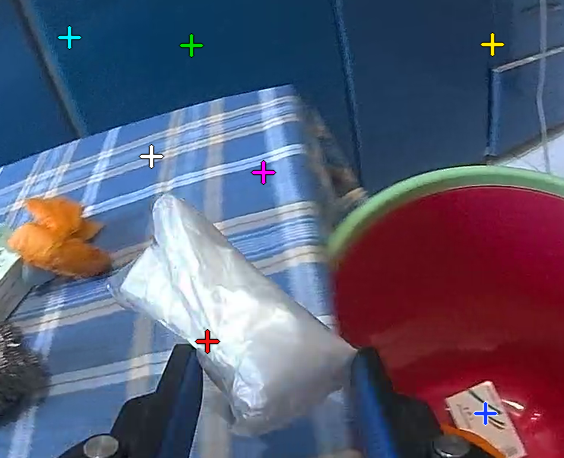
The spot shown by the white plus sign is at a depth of 37 cm.
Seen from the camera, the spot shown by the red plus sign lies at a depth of 11 cm.
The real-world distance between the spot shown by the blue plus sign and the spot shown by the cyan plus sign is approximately 69 cm.
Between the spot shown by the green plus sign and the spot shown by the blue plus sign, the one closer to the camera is the spot shown by the blue plus sign.
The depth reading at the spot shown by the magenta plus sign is 31 cm.
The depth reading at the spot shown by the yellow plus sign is 91 cm.
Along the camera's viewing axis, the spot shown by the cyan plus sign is 57 cm out.
